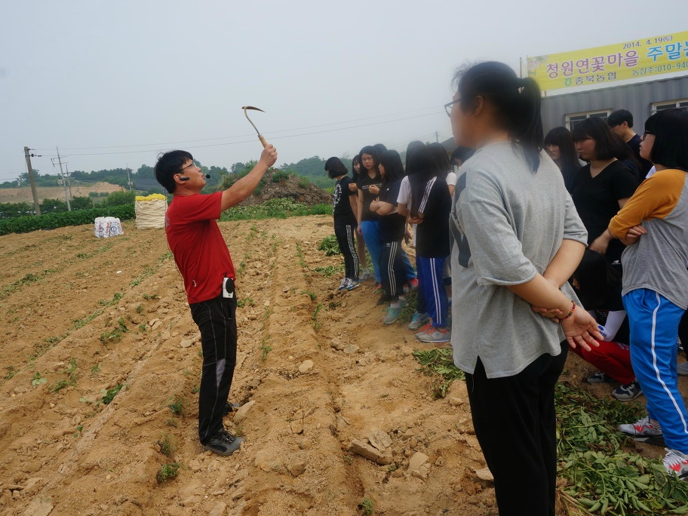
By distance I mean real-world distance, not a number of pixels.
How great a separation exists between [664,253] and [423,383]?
1.88m

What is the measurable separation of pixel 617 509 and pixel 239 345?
12.6ft

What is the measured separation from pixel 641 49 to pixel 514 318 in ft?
51.8

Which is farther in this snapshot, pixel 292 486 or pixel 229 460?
pixel 229 460

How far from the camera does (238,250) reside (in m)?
10.8

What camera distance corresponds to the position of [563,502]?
6.94 feet

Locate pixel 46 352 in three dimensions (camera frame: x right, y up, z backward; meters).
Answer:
(-3.31, -1.05, -5.08)

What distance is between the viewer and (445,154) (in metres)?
4.16

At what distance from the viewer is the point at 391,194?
4.90 metres

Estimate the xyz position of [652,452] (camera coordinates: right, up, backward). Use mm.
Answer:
(1669, -1051, -2452)

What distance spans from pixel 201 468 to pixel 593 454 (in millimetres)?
2379

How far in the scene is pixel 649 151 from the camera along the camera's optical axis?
2378mm

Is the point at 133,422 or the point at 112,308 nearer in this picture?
the point at 133,422

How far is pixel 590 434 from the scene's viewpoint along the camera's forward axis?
260cm

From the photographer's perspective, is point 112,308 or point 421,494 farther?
point 112,308

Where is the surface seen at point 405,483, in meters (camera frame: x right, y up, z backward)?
(0.35, -1.27, -2.56)

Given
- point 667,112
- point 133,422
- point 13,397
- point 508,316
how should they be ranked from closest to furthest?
1. point 508,316
2. point 667,112
3. point 133,422
4. point 13,397

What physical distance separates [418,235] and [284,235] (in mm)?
8468

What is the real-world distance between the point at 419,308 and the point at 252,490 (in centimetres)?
249

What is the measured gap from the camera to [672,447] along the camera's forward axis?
2228 mm

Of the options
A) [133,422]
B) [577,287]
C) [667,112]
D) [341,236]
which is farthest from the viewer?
[341,236]

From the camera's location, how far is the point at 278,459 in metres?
2.80

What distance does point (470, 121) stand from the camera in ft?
4.91
